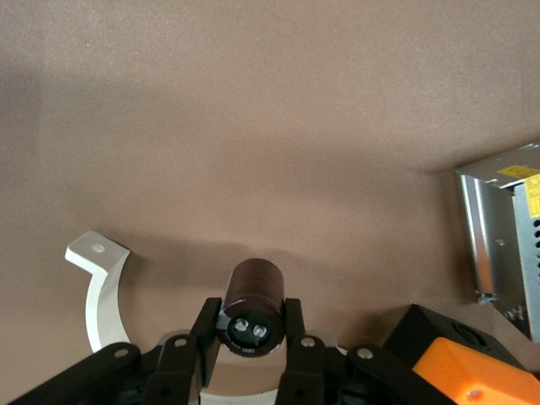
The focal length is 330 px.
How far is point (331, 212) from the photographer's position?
0.192 metres

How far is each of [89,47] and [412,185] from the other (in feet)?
0.607

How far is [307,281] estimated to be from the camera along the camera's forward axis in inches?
8.10

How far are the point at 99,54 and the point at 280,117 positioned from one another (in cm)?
9.5

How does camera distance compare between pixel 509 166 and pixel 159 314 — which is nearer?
pixel 509 166

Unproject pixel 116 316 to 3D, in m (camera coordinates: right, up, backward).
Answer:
(-0.096, -0.068, -0.201)

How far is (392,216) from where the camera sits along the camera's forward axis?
0.194m

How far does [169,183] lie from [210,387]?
150 mm

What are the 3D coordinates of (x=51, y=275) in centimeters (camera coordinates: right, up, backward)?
(-13.5, -4.2, -19.8)

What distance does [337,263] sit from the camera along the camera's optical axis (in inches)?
7.97

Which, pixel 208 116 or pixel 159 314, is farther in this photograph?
pixel 159 314

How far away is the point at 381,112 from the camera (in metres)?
0.175

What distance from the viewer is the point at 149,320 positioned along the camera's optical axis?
210 millimetres

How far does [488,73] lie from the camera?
17.0 cm

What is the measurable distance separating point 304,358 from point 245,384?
147mm

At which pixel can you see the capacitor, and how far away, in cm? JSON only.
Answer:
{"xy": [254, 308], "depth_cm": 13.7}

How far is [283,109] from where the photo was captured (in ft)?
0.565

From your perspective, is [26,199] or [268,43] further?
[26,199]
